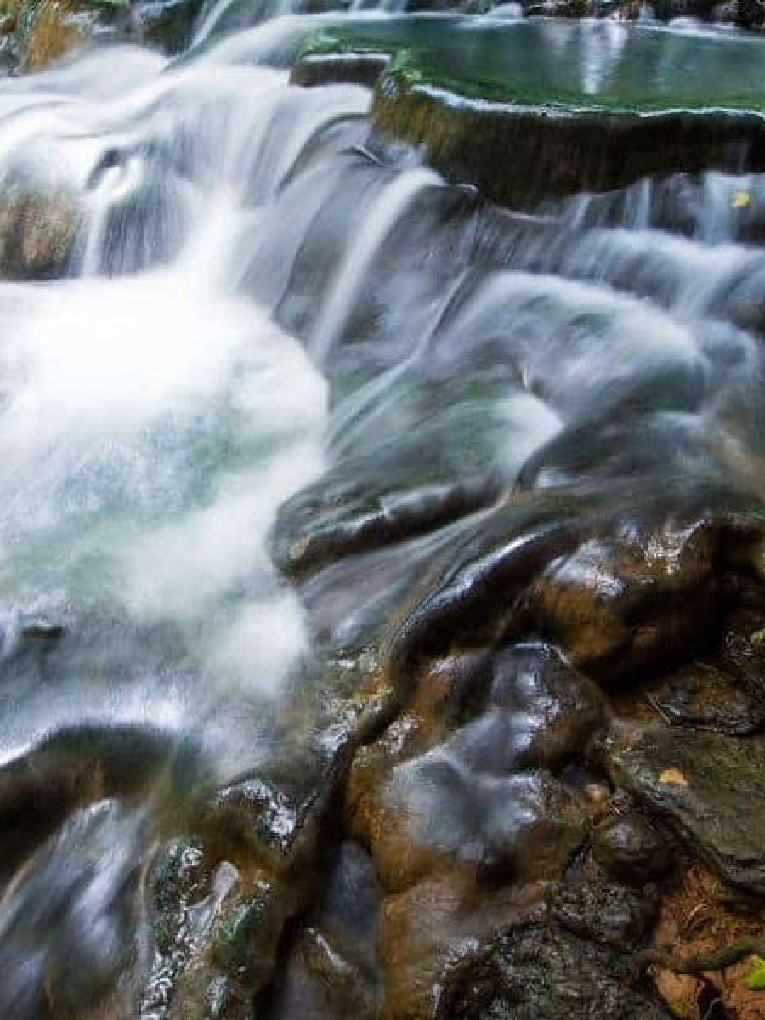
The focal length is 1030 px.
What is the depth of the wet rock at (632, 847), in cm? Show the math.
Opposite edges: (590, 848), (675, 848)
Actual size ≈ 22.1 cm
Size in the image = 675 - 590 = 85 px
Depth = focal length · actual size / size in the image = 1030 · 22.1 / 85 = 267.8 cm
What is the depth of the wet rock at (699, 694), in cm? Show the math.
Opposite edges: (648, 695), (763, 715)
Actual size ≈ 34.4 cm
Size in the image = √((763 - 648)² + (715 - 695)²) = 117 px
Depth = focal length · actual size / size in the image = 1030 · 34.4 / 117 = 302.8 cm
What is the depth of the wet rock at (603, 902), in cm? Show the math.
Opposite edges: (557, 886), (652, 929)
Actual size ≈ 26.5 cm
Size in the image = √((652 - 557)² + (929 - 886)²) = 104 px
Depth = focal length · actual size / size in the image = 1030 · 26.5 / 104 = 262.5 cm
